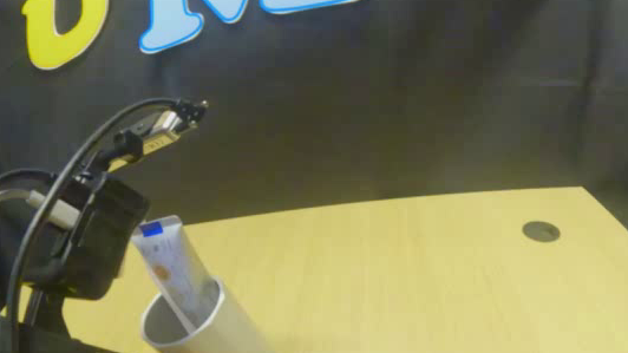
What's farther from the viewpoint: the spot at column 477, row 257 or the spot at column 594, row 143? The more distant is the spot at column 594, row 143.
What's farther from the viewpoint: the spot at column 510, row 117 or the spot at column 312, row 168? The more distant is the spot at column 312, row 168.
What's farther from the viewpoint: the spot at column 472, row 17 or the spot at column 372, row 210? The more distant is the spot at column 372, row 210.
